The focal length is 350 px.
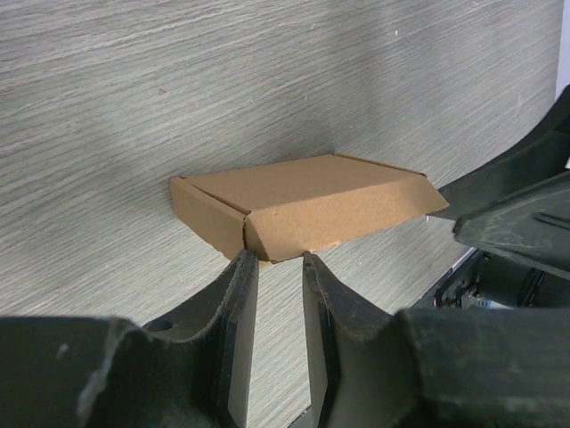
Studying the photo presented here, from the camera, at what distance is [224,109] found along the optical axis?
0.216 meters

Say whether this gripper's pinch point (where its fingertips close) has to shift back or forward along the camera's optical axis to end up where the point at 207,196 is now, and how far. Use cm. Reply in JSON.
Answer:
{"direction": "forward", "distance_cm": 2.3}

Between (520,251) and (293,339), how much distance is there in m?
0.189

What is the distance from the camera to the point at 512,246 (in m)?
0.174

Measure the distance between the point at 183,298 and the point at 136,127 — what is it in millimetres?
110

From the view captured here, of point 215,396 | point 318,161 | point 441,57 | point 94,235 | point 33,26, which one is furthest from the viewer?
point 441,57

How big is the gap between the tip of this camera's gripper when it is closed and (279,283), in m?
0.131

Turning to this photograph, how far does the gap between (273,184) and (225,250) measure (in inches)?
1.77

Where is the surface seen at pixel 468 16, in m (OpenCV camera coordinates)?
(0.184, -0.201, 0.349)

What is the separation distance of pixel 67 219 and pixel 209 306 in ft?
0.437

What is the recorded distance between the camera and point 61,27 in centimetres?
15.9

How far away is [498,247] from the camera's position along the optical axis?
0.175m

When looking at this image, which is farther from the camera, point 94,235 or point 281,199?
point 94,235

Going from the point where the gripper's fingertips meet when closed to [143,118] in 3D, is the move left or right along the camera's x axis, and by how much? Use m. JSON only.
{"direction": "left", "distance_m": 0.074}

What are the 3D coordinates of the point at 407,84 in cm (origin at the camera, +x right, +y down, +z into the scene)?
(11.0, -11.9, 31.6)

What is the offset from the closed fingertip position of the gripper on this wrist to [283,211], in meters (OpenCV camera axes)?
(0.002, -0.020, 0.002)

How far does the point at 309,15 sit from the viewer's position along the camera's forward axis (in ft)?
0.779

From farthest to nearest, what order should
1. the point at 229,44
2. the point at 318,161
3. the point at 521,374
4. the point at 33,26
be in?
the point at 318,161, the point at 229,44, the point at 33,26, the point at 521,374

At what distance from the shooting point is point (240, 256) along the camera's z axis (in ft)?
0.431

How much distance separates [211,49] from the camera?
203 millimetres

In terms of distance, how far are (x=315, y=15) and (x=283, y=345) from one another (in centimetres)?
25.4

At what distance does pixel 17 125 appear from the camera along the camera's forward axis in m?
0.157

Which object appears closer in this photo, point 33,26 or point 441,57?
point 33,26

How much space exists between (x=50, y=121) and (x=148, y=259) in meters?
0.088

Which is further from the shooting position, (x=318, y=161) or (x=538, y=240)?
(x=318, y=161)

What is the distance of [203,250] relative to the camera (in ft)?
0.752

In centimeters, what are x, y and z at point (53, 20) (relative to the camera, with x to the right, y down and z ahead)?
(-10.5, -8.9, 15.7)
